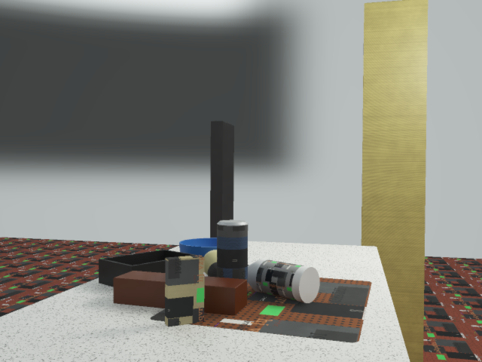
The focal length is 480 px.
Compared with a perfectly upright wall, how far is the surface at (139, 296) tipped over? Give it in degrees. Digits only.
0
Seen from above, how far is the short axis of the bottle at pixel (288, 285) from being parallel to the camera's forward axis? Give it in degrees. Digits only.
43
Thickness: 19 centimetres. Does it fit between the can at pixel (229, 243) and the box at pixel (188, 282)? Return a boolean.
false
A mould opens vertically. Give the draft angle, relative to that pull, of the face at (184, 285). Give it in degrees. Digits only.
0
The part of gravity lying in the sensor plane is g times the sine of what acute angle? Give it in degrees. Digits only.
89
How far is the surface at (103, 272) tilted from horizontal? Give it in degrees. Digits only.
90
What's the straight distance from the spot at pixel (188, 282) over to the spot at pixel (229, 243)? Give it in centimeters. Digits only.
13
